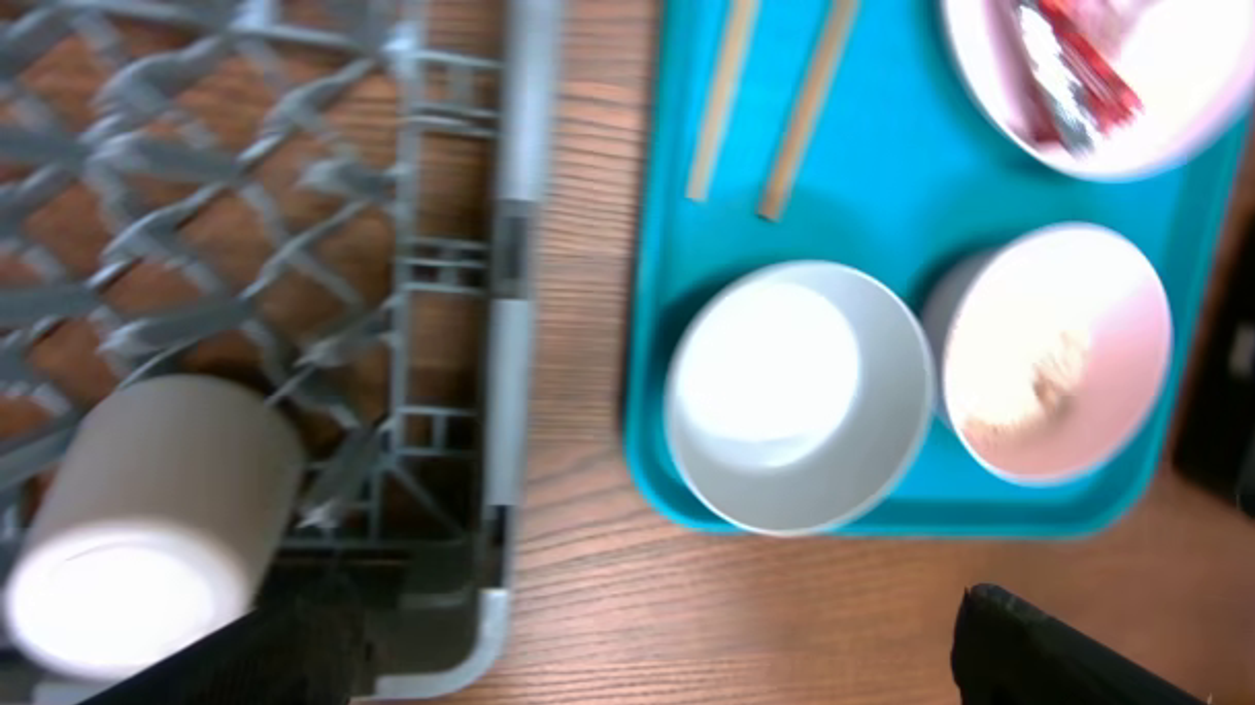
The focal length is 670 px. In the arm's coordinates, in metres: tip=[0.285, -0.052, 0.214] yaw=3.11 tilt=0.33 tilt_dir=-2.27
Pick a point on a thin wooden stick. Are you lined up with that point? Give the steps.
Thin wooden stick: pixel (835, 34)
Going straight down, the gripper lands at: (558, 351)
Gap right in the picture ≈ 0.123 m
Gap up in the picture ≈ 0.141 m
Picture right, in the arm's axes = (cos(yaw), sin(yaw)) = (cos(3.11), sin(3.11)) = (-1.000, 0.032)
Picture up, in the arm's axes = (-sin(yaw), cos(yaw)) = (-0.032, -1.000)
Move = gap right * picture right + gap up * picture up = 0.123 * (-1.000, 0.032) + 0.141 * (-0.032, -1.000) = (-0.128, -0.137) m
New position = tip + move = (0.285, -0.052) + (-0.128, -0.137) = (0.157, -0.189) m
Distance to move = sqrt((-0.128)^2 + (-0.137)^2) = 0.187 m
Lined up (within 0.02 m)? 0.187 >= 0.02, so no
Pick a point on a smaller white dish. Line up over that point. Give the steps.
Smaller white dish: pixel (798, 394)
Going straight down, the gripper lands at: (558, 351)
Gap right in the picture ≈ 0.115 m
Gap up in the picture ≈ -0.023 m
Picture right, in the arm's axes = (cos(yaw), sin(yaw)) = (cos(3.11), sin(3.11)) = (-1.000, 0.032)
Picture up, in the arm's axes = (-sin(yaw), cos(yaw)) = (-0.032, -1.000)
Move = gap right * picture right + gap up * picture up = 0.115 * (-1.000, 0.032) + (-0.023) * (-0.032, -1.000) = (-0.114, 0.027) m
New position = tip + move = (0.285, -0.052) + (-0.114, 0.027) = (0.171, -0.025) m
Distance to move = sqrt((-0.114)^2 + 0.027^2) = 0.117 m
Lined up to begin with (within 0.02 m)? 0.117 >= 0.02, so no
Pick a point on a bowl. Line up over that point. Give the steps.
Bowl: pixel (1045, 318)
Going straight down, the gripper lands at: (558, 351)
Gap right in the picture ≈ 0.243 m
Gap up in the picture ≈ 0.014 m
Picture right, in the arm's axes = (cos(yaw), sin(yaw)) = (cos(3.11), sin(3.11)) = (-1.000, 0.032)
Picture up, in the arm's axes = (-sin(yaw), cos(yaw)) = (-0.032, -1.000)
Move = gap right * picture right + gap up * picture up = 0.243 * (-1.000, 0.032) + 0.014 * (-0.032, -1.000) = (-0.243, -0.006) m
New position = tip + move = (0.285, -0.052) + (-0.243, -0.006) = (0.042, -0.058) m
Distance to move = sqrt((-0.243)^2 + (-0.006)^2) = 0.243 m
Lined up to begin with (within 0.02 m)? 0.243 >= 0.02, so no
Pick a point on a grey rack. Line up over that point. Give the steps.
Grey rack: pixel (433, 576)
Going straight down, the gripper lands at: (558, 351)
Gap right in the picture ≈ -0.055 m
Gap up in the picture ≈ -0.086 m
Picture right, in the arm's axes = (cos(yaw), sin(yaw)) = (cos(3.11), sin(3.11)) = (-1.000, 0.032)
Picture up, in the arm's axes = (-sin(yaw), cos(yaw)) = (-0.032, -1.000)
Move = gap right * picture right + gap up * picture up = -0.055 * (-1.000, 0.032) + (-0.086) * (-0.032, -1.000) = (0.058, 0.084) m
New position = tip + move = (0.285, -0.052) + (0.058, 0.084) = (0.343, 0.032) m
Distance to move = sqrt(0.058^2 + 0.084^2) = 0.102 m
Lined up to begin with (within 0.02 m)? 0.102 >= 0.02, so no
